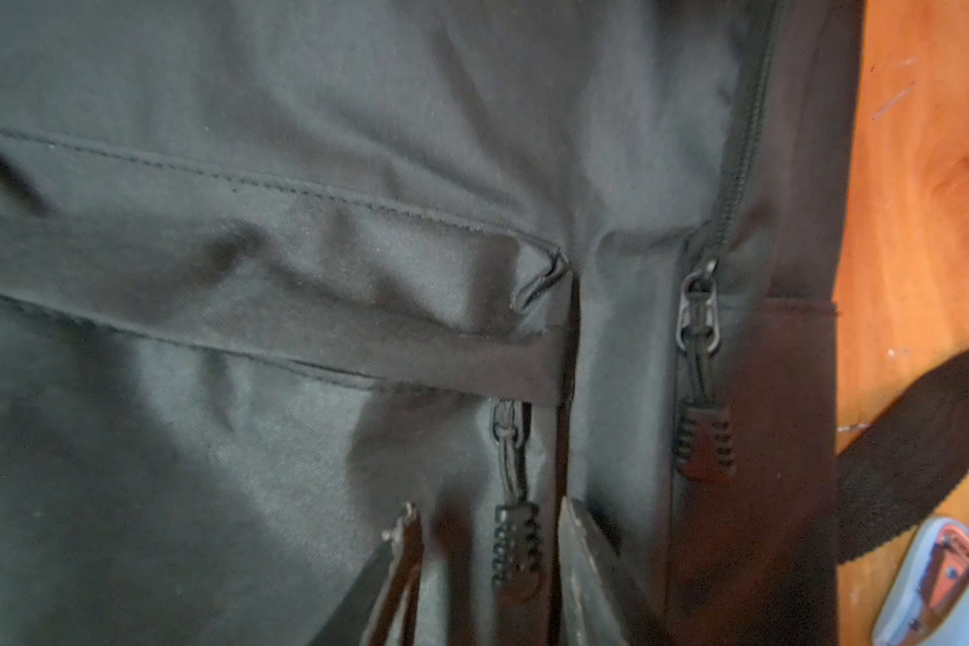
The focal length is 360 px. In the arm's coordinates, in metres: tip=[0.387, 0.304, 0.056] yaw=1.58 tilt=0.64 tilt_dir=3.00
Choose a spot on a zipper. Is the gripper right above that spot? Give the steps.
Zipper: at (519, 544)
Going straight down, the gripper lands at: (485, 505)
Error right in the picture ≈ 0.008 m
Error up in the picture ≈ -0.007 m
Picture right, in the arm's axes = (cos(yaw), sin(yaw)) = (cos(1.58), sin(1.58)) = (-0.009, 1.000)
Picture up, in the arm's axes = (-sin(yaw), cos(yaw)) = (-1.000, -0.009)
Move = error right · picture right + error up · picture up = 0.008 · (-0.009, 1.000) + (-0.007) · (-1.000, -0.009) = (0.007, 0.008) m
Goal = tip + move = (0.387, 0.304) + (0.007, 0.008) = (0.394, 0.312) m
Distance to move = √(0.007² + 0.008²) = 0.011 m
Lined up (within 0.02 m)? 0.011 < 0.02, so yes
